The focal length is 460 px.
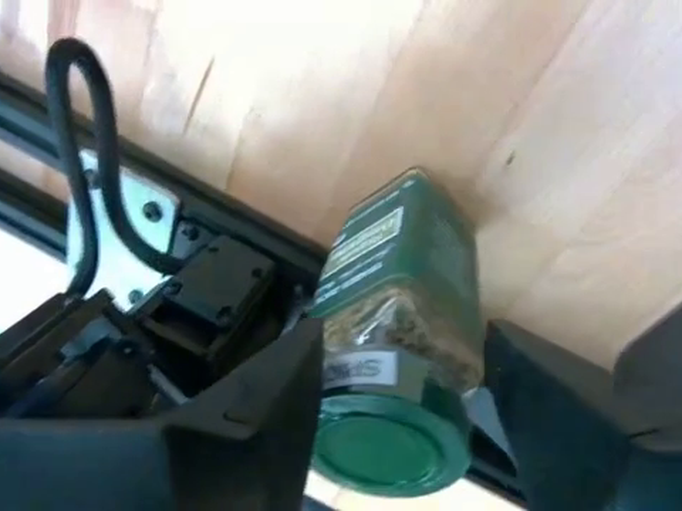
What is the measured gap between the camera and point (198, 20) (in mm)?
182

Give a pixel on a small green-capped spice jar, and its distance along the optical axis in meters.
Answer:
(394, 348), 0.112 meters

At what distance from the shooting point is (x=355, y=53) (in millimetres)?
173

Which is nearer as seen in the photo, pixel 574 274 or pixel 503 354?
pixel 503 354

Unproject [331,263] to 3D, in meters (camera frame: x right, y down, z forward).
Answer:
(-0.003, 0.003, 0.171)

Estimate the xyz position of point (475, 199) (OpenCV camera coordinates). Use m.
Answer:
(0.056, -0.023, 0.189)

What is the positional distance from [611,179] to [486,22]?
0.075 metres

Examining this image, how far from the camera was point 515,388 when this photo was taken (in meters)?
0.088

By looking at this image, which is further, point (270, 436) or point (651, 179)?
point (651, 179)

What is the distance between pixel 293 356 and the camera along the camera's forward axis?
8.2cm

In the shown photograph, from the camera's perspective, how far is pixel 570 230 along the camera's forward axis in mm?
185

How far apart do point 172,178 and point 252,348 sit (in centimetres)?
9.1

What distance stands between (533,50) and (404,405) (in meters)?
0.130

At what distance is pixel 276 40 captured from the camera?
0.178 meters

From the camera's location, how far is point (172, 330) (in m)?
0.158

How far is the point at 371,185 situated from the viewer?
198mm

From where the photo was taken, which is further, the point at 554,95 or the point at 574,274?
the point at 574,274
